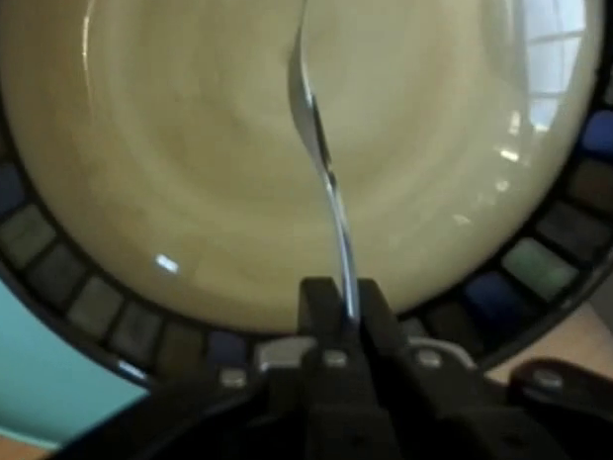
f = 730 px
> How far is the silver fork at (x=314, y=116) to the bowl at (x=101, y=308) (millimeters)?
89
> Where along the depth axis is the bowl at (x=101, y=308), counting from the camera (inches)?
8.0
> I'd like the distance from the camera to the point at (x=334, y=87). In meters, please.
0.235
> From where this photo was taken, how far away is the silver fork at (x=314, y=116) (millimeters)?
232
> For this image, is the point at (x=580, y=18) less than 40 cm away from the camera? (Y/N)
Y
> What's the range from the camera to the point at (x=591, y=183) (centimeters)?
22.0
